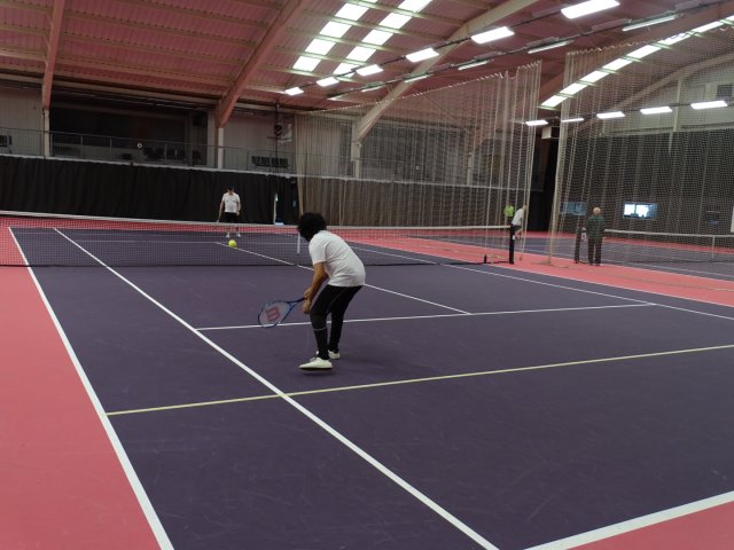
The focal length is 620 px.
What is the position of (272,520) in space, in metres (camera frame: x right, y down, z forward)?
(-0.45, 1.16, 2.93)

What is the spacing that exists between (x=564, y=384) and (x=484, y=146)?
11.5 meters

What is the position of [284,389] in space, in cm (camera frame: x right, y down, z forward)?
(-65, 90, 492)

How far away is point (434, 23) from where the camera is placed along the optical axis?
73.9ft

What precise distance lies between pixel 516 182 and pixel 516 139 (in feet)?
3.57

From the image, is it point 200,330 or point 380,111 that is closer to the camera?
point 200,330

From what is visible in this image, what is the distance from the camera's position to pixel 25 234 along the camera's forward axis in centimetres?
1744

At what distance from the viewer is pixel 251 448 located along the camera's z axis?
375cm

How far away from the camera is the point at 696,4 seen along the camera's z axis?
15008mm

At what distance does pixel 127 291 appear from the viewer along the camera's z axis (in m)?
9.04

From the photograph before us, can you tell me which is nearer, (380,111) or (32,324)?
(32,324)

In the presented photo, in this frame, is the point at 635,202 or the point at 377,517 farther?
the point at 635,202

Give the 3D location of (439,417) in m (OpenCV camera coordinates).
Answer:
(0.52, 1.02, 4.47)

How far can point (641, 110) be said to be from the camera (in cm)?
2058

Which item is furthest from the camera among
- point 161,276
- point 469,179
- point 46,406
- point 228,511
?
point 469,179

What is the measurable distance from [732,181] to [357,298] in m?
21.1

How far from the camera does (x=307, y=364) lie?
5.40 m

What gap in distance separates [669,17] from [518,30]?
26.2 ft

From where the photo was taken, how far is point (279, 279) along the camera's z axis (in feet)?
37.1

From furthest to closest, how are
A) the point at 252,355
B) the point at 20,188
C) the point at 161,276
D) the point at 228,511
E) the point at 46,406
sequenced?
the point at 20,188, the point at 161,276, the point at 252,355, the point at 46,406, the point at 228,511

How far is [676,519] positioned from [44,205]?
82.8ft

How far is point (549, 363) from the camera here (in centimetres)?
613

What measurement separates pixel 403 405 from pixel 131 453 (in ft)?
6.48
